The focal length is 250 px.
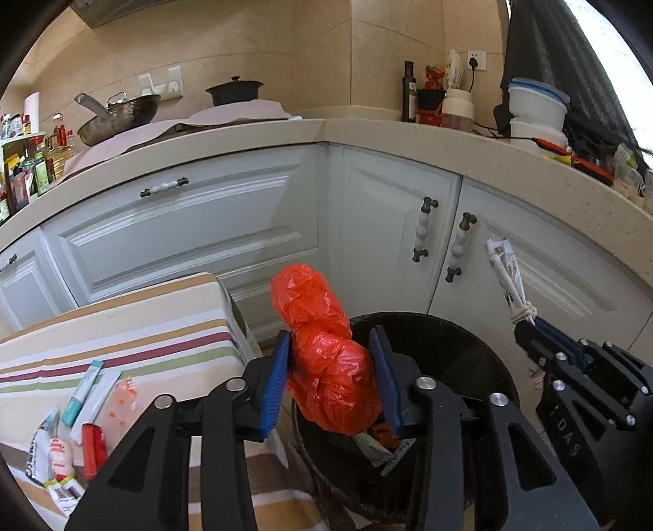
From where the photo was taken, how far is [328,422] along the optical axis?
3.80 inches

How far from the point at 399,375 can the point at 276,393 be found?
0.04m

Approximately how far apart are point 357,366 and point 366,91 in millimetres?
790

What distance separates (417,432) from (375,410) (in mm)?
37

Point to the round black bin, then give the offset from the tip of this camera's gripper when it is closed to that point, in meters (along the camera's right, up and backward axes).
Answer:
(457, 347), offset (0.184, -0.071, -0.186)

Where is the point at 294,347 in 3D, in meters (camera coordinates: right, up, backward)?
(-0.016, -0.034, -0.110)

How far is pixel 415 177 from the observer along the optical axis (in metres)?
0.39

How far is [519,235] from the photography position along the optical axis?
259mm

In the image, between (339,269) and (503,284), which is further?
(339,269)

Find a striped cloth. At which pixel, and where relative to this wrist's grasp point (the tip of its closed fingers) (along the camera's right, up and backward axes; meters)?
[134, 331], offset (-0.221, -0.030, -0.084)

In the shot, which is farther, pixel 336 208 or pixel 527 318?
pixel 336 208

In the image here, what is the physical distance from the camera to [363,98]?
62.1 cm

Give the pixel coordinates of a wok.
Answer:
(118,118)

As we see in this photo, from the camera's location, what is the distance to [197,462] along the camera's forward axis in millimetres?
116

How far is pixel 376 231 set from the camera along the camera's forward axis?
1.781 ft

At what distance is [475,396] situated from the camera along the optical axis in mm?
281

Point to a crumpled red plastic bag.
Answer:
[326, 360]

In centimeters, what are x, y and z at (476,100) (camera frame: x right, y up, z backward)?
(52.0, 61.5, -61.4)

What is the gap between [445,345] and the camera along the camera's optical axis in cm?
32.9

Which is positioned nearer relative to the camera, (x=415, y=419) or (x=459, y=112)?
(x=415, y=419)

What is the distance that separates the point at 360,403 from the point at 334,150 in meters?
0.61
